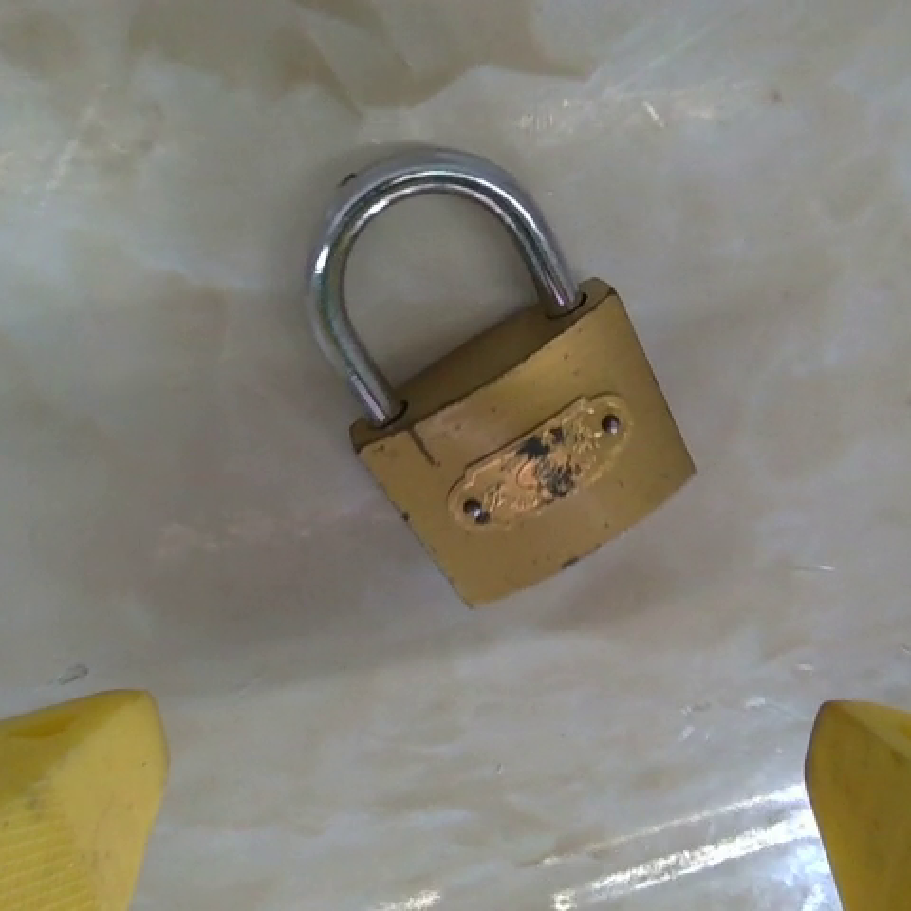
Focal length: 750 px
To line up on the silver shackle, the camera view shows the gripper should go up.
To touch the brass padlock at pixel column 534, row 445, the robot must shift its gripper 0.3 in right, 0.9 in up and 1.5 in forward.
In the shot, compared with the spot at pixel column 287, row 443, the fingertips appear lower.
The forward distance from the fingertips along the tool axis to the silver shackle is 1.8 in.
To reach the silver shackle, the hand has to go left.
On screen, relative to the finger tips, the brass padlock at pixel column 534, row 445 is higher.
